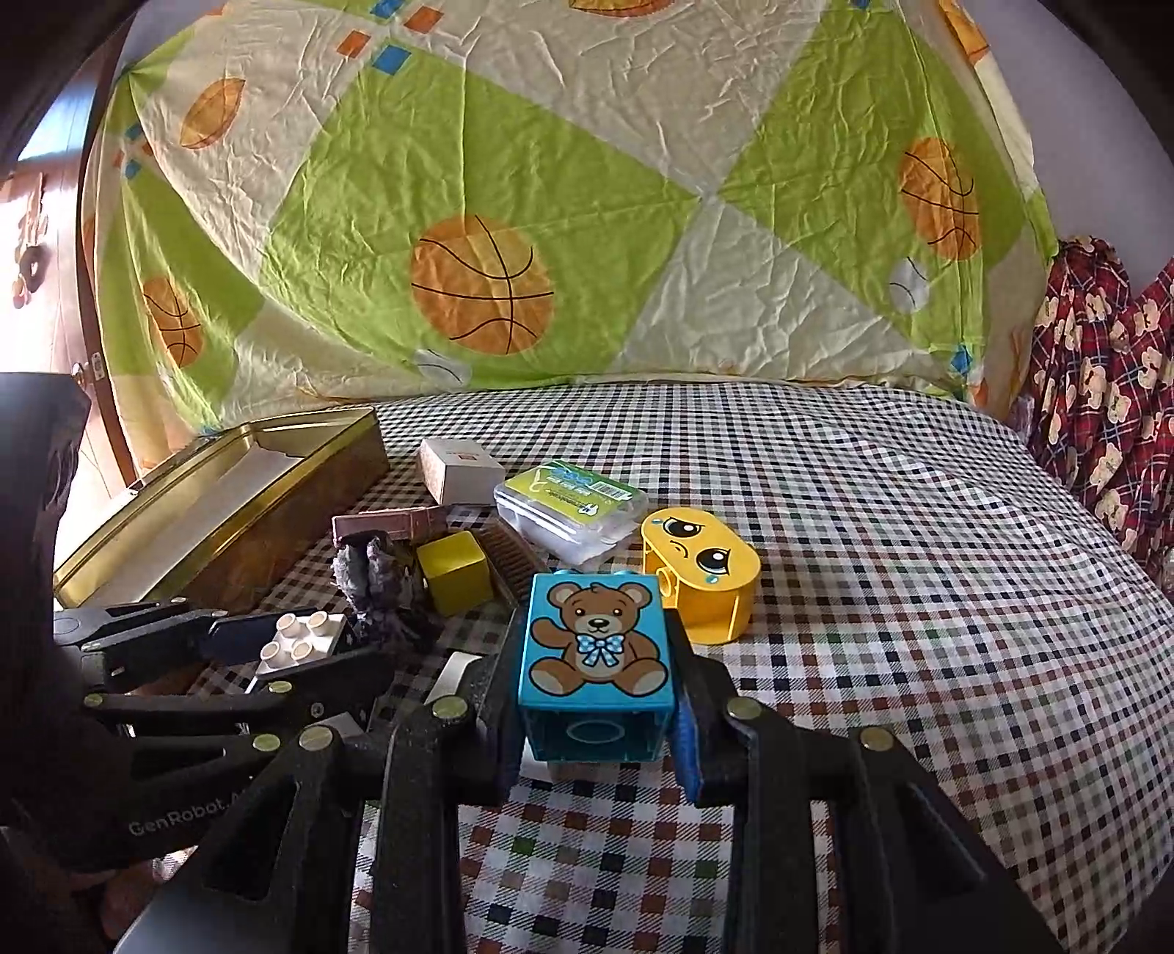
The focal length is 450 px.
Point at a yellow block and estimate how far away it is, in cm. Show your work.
Location: (454, 564)
Opposite edges: (444, 537), (470, 609)
Size in pixels = sqrt((470 - 444)^2 + (609 - 537)^2) = 77 px
Real size: about 3.6 cm
Depth = focal length * real size / size in pixels = 450 * 3.6 / 77 = 21.0 cm
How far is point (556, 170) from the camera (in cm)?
35.2
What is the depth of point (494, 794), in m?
0.06
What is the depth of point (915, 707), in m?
0.13
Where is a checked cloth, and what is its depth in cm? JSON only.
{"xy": [939, 597], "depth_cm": 17.7}
